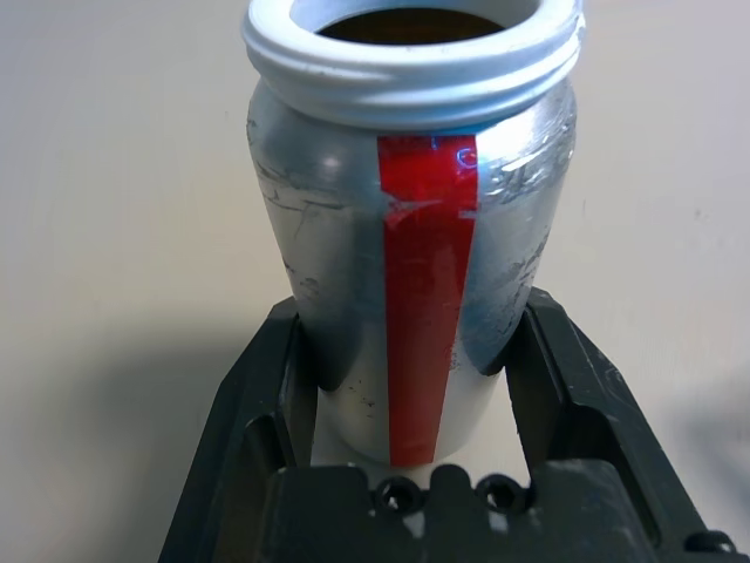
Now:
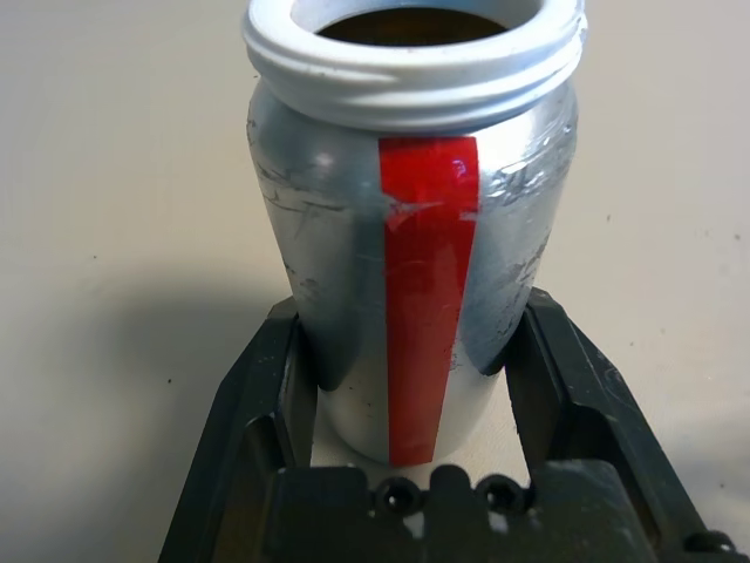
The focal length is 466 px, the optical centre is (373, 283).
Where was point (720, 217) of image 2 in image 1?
[664, 209]
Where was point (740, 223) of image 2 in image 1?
[681, 212]
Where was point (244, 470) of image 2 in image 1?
on the gripper
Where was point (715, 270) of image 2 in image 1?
[671, 254]
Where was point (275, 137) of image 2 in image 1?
on the gripper
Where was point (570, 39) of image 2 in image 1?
on the gripper
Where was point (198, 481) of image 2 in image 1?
on the gripper
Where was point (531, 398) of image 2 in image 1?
on the gripper
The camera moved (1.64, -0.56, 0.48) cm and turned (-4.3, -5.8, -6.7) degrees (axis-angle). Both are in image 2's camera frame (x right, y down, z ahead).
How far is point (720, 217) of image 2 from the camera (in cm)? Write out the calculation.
In image 1: (664, 209)
Lens distortion: small
With the camera's turn undone = (664, 209) rotated by (4.3, 5.8, 6.7) degrees = (748, 206)
Shift in x = 748 − 720 = 28 px
Pixels from centre = 748 − 373 = 375 px
Depth = (focal length × move right − pixels from centre × move ahead) ÷ shift = (466 × 1.64 − 375 × 0.48) ÷ 28 = (764.24 − 180) ÷ 28 = 584.24 ÷ 28 = 20.9 cm
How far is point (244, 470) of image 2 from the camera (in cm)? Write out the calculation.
In image 1: it moves with the camera, so can't triangulate
Depth by eye ≈ 7.6 cm
